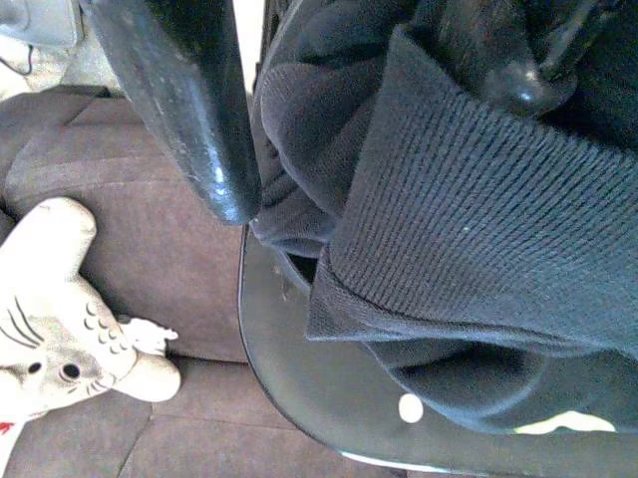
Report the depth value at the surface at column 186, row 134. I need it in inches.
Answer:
2.6 inches.
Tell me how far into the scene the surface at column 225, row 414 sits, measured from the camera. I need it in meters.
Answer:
0.802 meters.
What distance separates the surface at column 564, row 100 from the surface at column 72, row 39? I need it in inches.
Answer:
35.5 inches.
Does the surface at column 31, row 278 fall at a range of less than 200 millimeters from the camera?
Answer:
No.
